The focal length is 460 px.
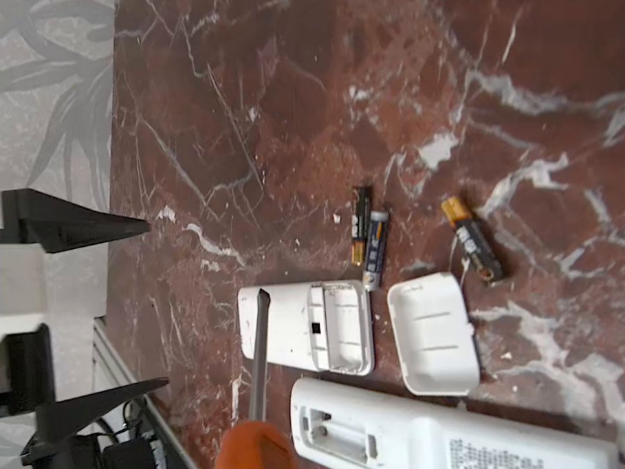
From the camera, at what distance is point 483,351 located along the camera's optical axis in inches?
9.31

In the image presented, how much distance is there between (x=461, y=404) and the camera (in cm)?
24.5

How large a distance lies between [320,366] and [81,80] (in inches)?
23.30

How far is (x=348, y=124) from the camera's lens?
29.9cm

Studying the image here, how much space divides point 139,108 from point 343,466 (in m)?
0.47

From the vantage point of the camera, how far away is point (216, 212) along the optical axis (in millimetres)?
427

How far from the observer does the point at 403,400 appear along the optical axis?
0.850 feet

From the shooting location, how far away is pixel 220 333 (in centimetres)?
42.7

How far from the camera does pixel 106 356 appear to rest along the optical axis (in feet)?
2.33

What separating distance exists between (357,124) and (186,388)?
1.103ft

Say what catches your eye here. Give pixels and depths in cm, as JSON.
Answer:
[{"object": "orange-handled screwdriver", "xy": [252, 462], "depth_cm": 9.1}]

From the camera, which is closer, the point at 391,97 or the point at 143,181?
the point at 391,97

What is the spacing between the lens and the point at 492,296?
9.16 inches

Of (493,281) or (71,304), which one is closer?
(493,281)

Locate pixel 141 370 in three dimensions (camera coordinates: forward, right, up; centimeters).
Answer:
(59.0, -23.2, -17.2)

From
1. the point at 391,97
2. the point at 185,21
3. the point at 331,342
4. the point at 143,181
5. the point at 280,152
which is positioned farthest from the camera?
the point at 143,181

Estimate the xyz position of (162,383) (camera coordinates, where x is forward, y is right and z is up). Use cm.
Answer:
(27.7, -9.5, -8.8)

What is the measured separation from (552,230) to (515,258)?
0.02 m
